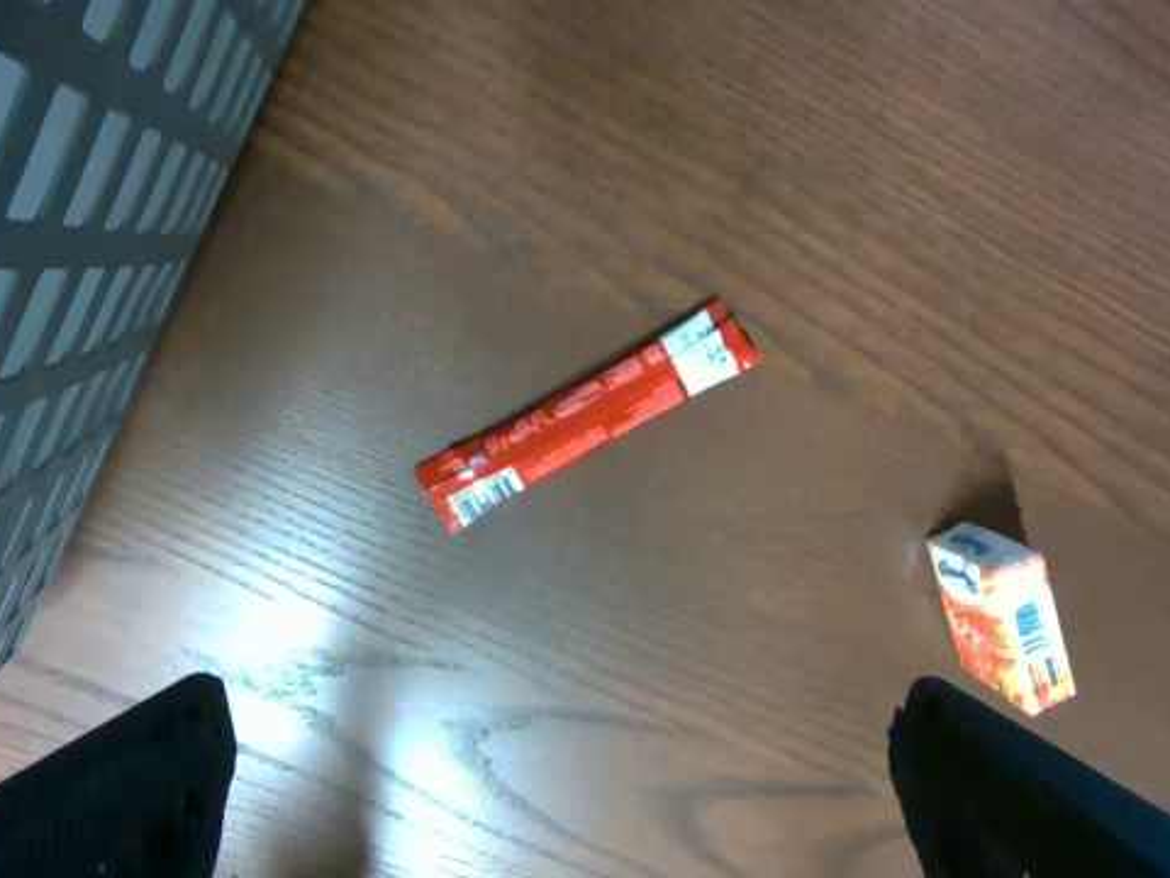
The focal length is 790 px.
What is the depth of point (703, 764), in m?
0.399
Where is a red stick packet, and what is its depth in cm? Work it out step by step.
Position in the image: (693, 354)
Endpoints: (430, 502), (738, 329)
Size in pixels = sqrt((738 - 430)**2 + (502 - 329)**2) = 353 px
Actual size ~ 15.7 cm
Depth = focal length * actual size / size in pixels = 790 * 15.7 / 353 = 35.1 cm
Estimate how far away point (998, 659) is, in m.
0.360
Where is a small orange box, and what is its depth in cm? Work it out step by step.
Position in the image: (993, 574)
Endpoints: (978, 527), (1031, 715)
Size in pixels = sqrt((1031 - 978)**2 + (715 - 527)**2) = 195 px
Actual size ~ 8.7 cm
Depth = focal length * actual size / size in pixels = 790 * 8.7 / 195 = 35.2 cm
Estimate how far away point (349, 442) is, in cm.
35.1
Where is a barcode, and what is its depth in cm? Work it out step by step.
Position in the image: (471, 501)
Endpoints: (454, 514), (515, 474)
Size in pixels = sqrt((515 - 454)**2 + (514 - 474)**2) = 73 px
Actual size ~ 3.3 cm
Depth = focal length * actual size / size in pixels = 790 * 3.3 / 73 = 35.7 cm
